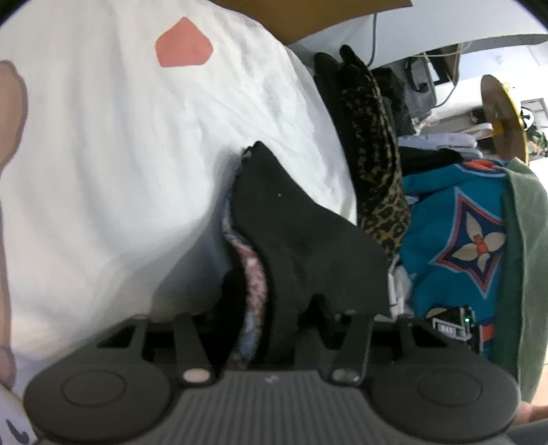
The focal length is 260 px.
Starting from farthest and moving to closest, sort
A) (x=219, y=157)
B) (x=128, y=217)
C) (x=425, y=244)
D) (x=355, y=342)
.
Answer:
(x=425, y=244) > (x=219, y=157) > (x=128, y=217) > (x=355, y=342)

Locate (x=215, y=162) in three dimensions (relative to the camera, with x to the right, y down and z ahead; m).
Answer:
(-0.039, -0.052, 0.160)

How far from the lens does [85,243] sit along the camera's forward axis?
8.9cm

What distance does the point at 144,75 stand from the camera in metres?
0.121

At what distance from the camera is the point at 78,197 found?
8.8cm

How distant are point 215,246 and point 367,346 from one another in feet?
0.343

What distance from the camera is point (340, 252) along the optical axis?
0.658 feet

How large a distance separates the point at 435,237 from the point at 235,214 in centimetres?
46.8

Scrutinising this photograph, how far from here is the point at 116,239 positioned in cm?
10.2

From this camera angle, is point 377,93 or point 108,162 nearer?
point 108,162

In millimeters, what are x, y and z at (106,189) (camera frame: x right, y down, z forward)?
(-80, -25, 100)

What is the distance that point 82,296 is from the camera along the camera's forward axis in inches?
3.32

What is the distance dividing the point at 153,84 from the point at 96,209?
3.58 inches

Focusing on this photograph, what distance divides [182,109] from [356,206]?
240mm

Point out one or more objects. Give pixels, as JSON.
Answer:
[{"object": "black garment", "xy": [284, 240]}]

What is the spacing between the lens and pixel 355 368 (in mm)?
63

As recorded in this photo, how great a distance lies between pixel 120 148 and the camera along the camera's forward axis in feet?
0.354

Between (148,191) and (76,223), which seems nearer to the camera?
(76,223)
